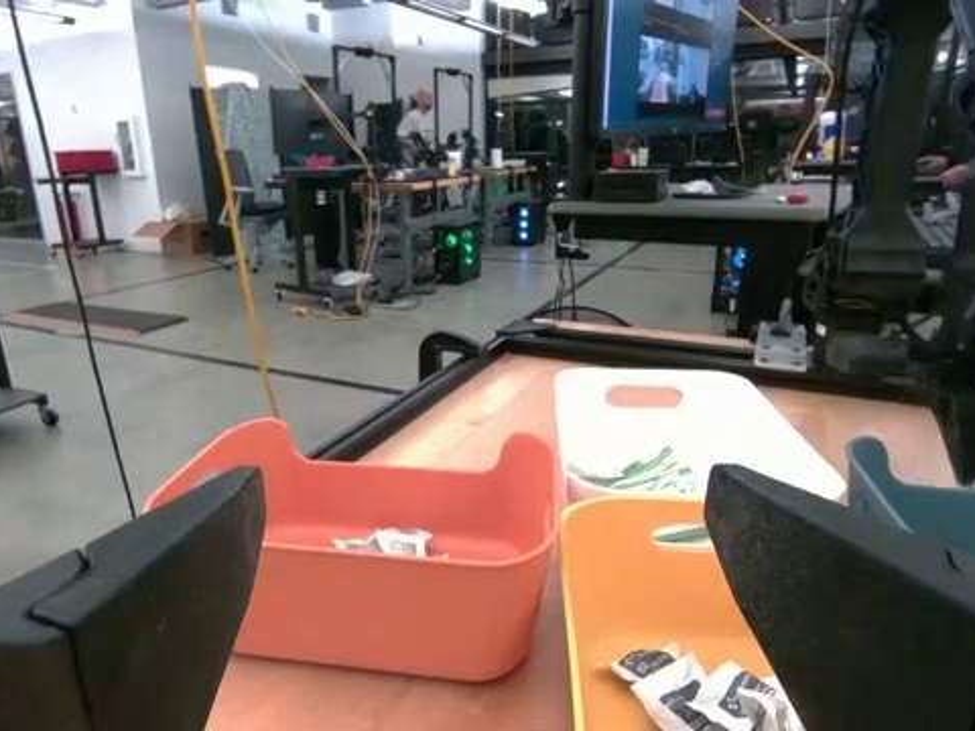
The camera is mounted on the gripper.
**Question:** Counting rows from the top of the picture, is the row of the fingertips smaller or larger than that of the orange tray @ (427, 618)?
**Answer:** smaller

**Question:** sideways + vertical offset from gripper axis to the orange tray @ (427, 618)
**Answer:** left 8 mm, then down 151 mm

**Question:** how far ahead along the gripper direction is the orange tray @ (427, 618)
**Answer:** 144 mm

